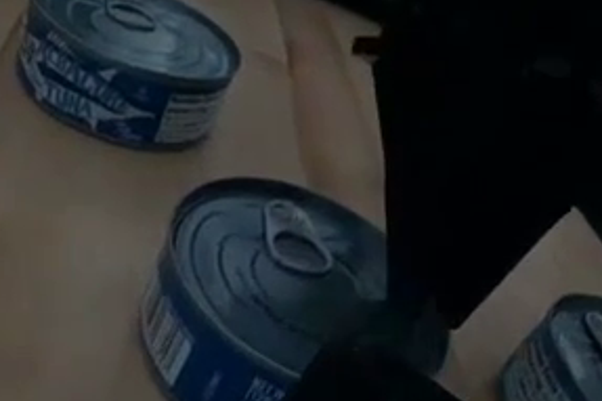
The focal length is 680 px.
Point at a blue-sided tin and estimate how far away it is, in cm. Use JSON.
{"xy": [126, 61], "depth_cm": 24.1}
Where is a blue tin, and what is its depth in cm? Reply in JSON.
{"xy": [267, 284], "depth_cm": 17.9}
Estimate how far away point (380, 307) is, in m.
0.193
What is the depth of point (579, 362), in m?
0.217
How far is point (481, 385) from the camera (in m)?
0.241
